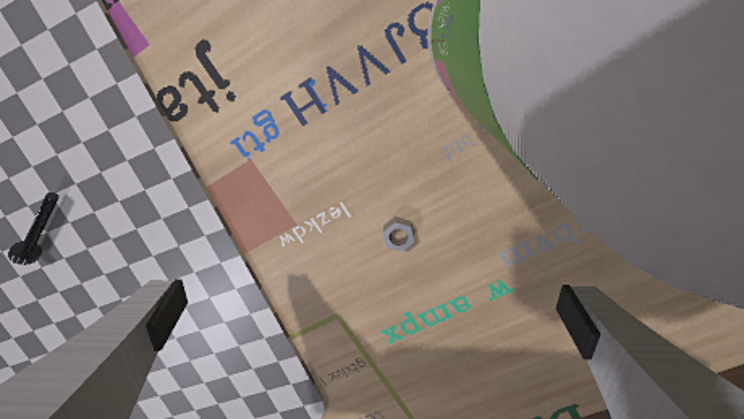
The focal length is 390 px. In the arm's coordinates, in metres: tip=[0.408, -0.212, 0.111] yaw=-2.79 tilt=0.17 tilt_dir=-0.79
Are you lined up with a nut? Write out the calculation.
Nut: pixel (398, 241)
Spot straight below the gripper: (378, 217)
Error right in the picture ≈ 0.007 m
Error up in the picture ≈ -0.008 m
Picture right, in the arm's axes = (cos(yaw), sin(yaw)) = (cos(-2.79), sin(-2.79)) = (-0.939, -0.344)
Picture up, in the arm's axes = (-sin(yaw), cos(yaw)) = (0.344, -0.939)
Move = error right * picture right + error up * picture up = 0.007 * (-0.939, -0.344) + (-0.008) * (0.344, -0.939) = (-0.009, 0.005) m
Goal = tip + move = (0.408, -0.212) + (-0.009, 0.005) = (0.399, -0.207) m
Length of the move = sqrt((-0.009)^2 + 0.005^2) = 0.010 m
Lined up (within 0.02 m)? 0.010 < 0.02, so yes
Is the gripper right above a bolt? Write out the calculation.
Bolt: pixel (31, 245)
Spot straight below the gripper: (378, 217)
Error right in the picture ≈ -0.127 m
Error up in the picture ≈ -0.012 m
Picture right, in the arm's axes = (cos(yaw), sin(yaw)) = (cos(-2.79), sin(-2.79)) = (-0.939, -0.344)
Picture up, in the arm's axes = (-sin(yaw), cos(yaw)) = (0.344, -0.939)
Move = error right * picture right + error up * picture up = -0.127 * (-0.939, -0.344) + (-0.012) * (0.344, -0.939) = (0.115, 0.055) m
Goal = tip + move = (0.408, -0.212) + (0.115, 0.055) = (0.523, -0.157) m
Length of the move = sqrt(0.115^2 + 0.055^2) = 0.127 m
Lined up (within 0.02 m)? 0.127 >= 0.02, so no
